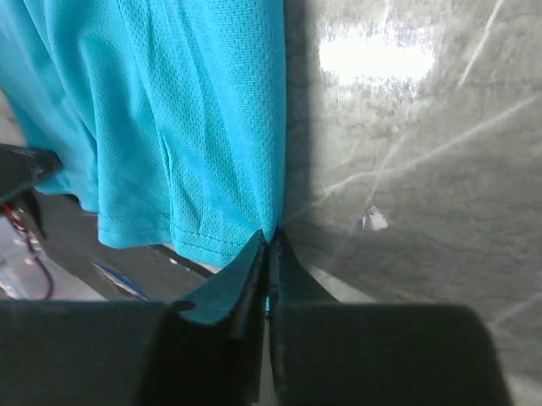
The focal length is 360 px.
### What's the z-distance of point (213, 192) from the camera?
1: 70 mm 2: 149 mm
2

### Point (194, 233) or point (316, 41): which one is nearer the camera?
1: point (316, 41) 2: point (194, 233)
1

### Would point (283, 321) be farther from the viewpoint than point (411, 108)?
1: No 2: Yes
1

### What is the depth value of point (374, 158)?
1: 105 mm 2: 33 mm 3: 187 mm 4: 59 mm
1

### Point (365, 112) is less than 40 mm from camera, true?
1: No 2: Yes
1

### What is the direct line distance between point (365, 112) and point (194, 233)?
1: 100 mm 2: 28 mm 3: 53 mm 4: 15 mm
1

